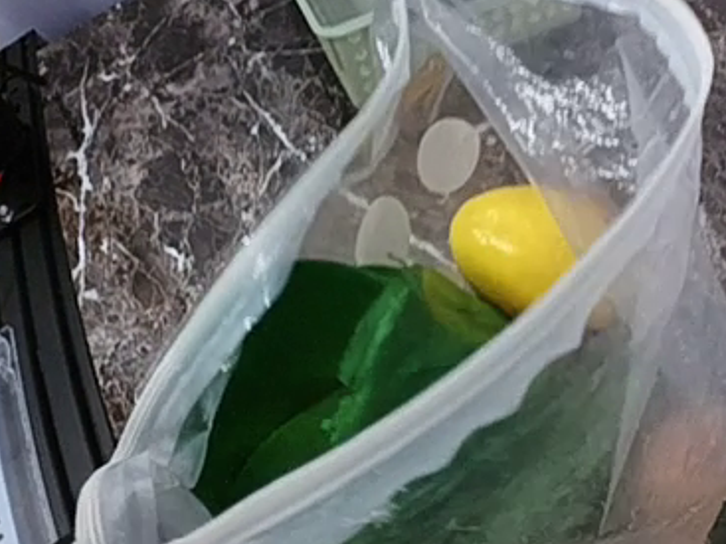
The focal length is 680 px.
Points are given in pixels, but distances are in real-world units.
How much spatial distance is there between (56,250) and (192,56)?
0.699 ft

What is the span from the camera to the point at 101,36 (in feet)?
2.107

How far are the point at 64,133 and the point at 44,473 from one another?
315 millimetres

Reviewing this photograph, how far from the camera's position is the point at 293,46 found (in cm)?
54.4

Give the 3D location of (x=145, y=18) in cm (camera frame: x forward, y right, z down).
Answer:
(63.7, -22.8, -25.2)

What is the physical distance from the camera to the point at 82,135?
55.9 centimetres

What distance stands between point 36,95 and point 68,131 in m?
0.093

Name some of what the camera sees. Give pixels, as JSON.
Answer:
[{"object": "lemon", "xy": [513, 244]}]

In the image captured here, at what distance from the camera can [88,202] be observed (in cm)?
50.9

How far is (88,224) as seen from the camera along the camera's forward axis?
497 millimetres

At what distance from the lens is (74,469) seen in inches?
15.29

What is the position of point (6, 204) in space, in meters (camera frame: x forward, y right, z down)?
(0.524, -0.305, -0.050)

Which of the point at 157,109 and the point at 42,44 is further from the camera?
the point at 42,44

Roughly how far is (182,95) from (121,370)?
0.248m

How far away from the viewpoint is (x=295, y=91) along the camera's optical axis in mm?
512

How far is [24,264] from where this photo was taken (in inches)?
19.49

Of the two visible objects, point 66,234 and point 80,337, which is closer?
point 80,337
